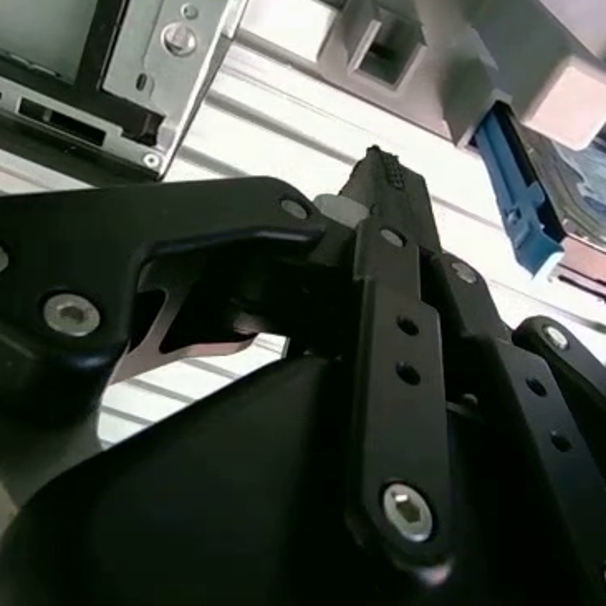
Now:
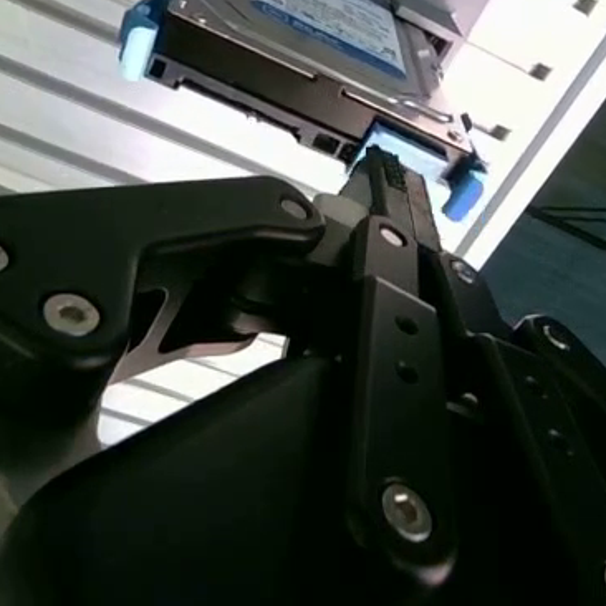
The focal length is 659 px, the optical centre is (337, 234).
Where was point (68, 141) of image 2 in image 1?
hidden
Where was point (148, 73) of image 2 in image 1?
[533, 272]
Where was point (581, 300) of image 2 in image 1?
out of view
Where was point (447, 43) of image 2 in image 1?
out of view
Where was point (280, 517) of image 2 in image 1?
on the gripper
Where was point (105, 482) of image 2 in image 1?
on the gripper
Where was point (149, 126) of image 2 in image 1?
hidden
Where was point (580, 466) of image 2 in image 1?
on the gripper
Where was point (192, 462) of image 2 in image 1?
on the gripper
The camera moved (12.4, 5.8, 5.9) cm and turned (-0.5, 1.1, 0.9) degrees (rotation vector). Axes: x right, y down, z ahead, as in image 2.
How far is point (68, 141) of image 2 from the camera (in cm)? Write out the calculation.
Same point in image 1: hidden, so can't triangulate
Depth ≈ 36.9 cm
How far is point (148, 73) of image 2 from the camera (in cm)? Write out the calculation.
Same point in image 1: (533, 272)
Lens distortion: small
Without the rotation = (533, 272) rotated by (0.5, -1.1, -0.9) degrees = (520, 263)
Parallax in x = 520 − 148 = 372 px
Pixels from centre = 520 − 337 = 183 px
Depth = (focal length × move right − pixels from centre × move ahead) / parallax = (659 × 12.4 − 183 × 5.9) / 372 = (8171.6 − 1079.7) / 372 = 7091.9 / 372 = 19.1 cm
